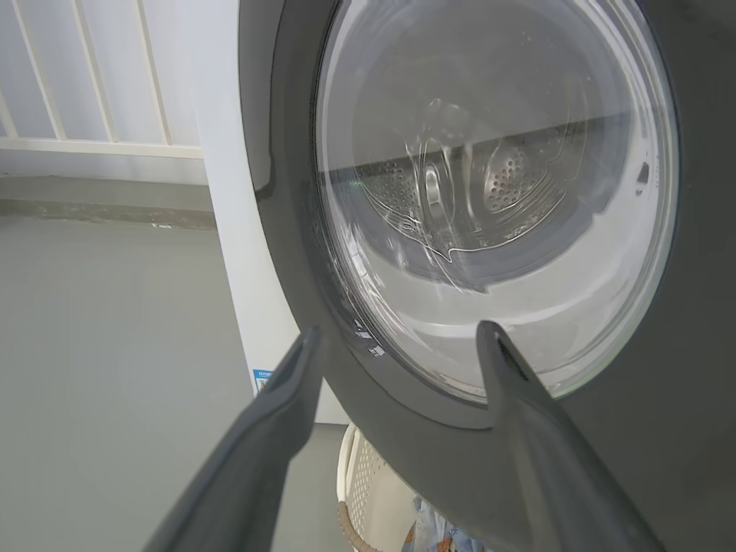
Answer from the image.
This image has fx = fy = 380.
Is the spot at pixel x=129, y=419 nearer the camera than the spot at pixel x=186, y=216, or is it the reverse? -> The spot at pixel x=129, y=419
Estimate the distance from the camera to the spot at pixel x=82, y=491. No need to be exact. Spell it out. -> Fifty-five centimetres
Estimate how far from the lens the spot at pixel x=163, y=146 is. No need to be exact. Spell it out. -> One hundred thirty-one centimetres
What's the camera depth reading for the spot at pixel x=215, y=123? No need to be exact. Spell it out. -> Thirty-nine centimetres
